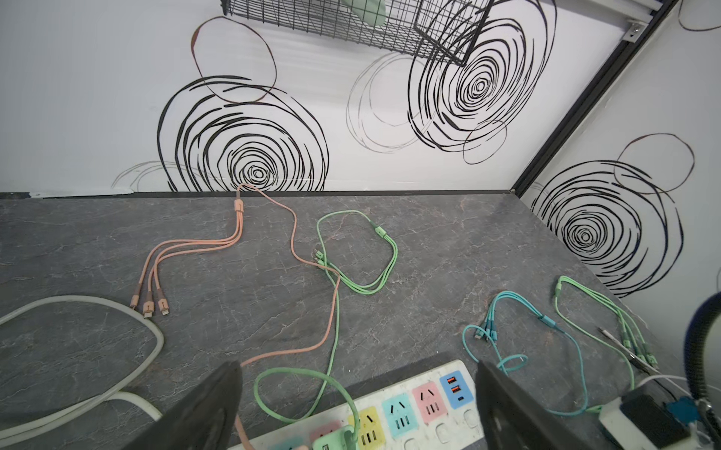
Work out how much the end effector should move sideways and vertically to point at the white power strip. 7.6 centimeters to the right; 22.3 centimeters down
Teleop check — nudging the hand 4 centimeters forward, would it still be short of the white power strip? Yes
